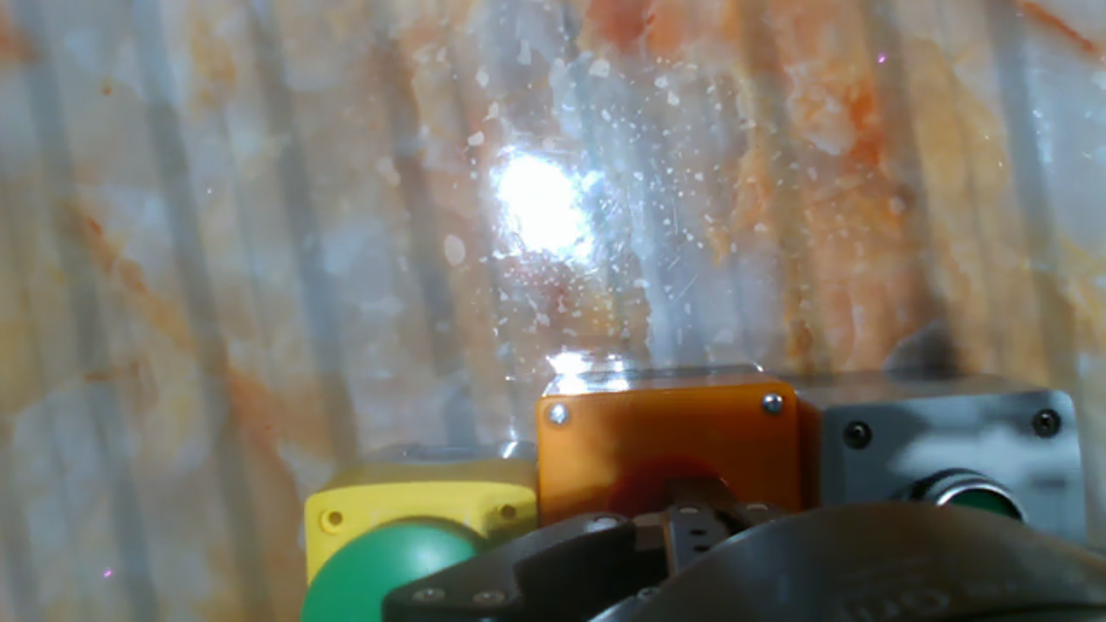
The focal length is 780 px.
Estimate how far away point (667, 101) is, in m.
0.29
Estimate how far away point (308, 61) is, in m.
0.30
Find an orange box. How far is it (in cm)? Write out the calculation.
Position in the image: (635, 432)
Edge pixels: (538, 452), (798, 438)
Span in the image = sqrt((798 - 538)^2 + (452 - 438)^2) = 260 px
Physical span ≈ 7.8 cm
Distance = focal length * physical span / span in the image = 780 * 7.8 / 260 = 23.4 cm
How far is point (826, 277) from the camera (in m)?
0.29
